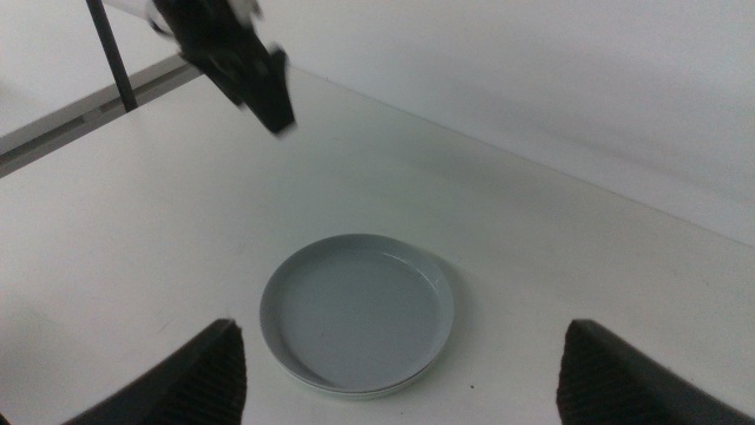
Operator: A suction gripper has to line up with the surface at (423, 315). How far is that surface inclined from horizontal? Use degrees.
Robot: 1
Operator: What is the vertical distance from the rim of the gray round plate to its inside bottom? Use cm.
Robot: 1.4
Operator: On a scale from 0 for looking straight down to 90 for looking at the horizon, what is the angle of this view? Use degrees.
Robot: 47
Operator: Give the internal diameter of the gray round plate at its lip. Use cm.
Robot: 17.5
